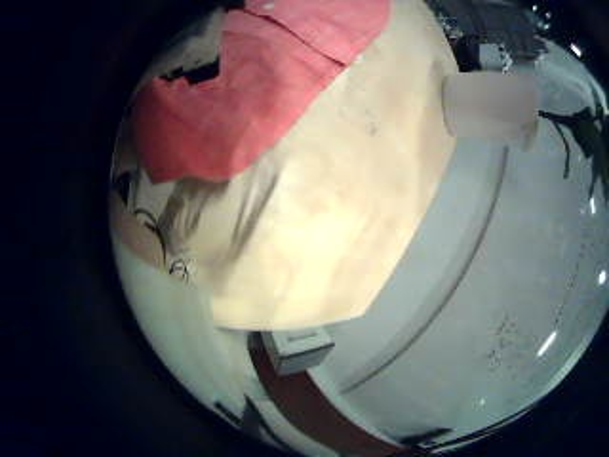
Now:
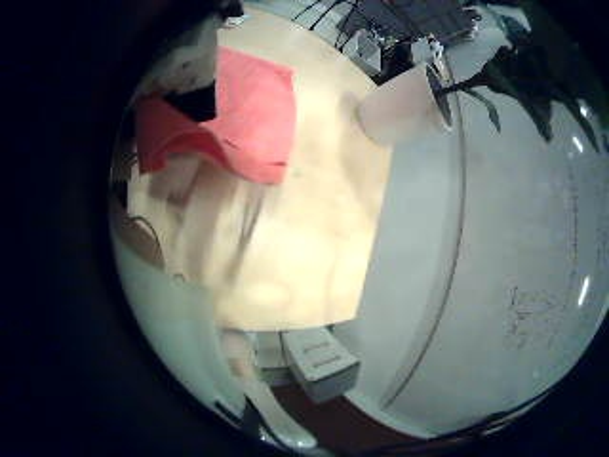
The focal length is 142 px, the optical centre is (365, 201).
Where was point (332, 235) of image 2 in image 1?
[382, 225]
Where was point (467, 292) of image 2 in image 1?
[464, 306]
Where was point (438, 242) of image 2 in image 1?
[452, 250]
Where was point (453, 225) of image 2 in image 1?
[472, 238]
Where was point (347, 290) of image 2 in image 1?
[370, 287]
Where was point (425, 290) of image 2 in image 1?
[424, 292]
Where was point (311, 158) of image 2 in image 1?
[393, 116]
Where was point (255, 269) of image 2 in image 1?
[273, 260]
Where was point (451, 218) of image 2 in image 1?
[473, 230]
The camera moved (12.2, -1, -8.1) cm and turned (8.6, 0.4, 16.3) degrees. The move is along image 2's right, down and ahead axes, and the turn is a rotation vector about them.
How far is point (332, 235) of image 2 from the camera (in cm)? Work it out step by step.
In image 1: (382, 225)
Lens distortion: small
With the camera's turn undone = (382, 225) rotated by (-8.6, -0.4, -16.3) degrees = (391, 241)
Parallax in x = 391 - 332 = 59 px
Pixels from centre = 391 - 365 = 26 px
Depth = (focal length * move right - pixels from centre * move ahead) / parallax = (142 * 12.2 - 26 * (-8.1)) / 59 = (1732.4 - (-210.6)) / 59 = 1943 / 59 = 32.9 cm
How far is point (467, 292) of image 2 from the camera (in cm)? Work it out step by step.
In image 1: (464, 306)
Lens distortion: too large to triangulate
Estimated depth: about 50.5 cm
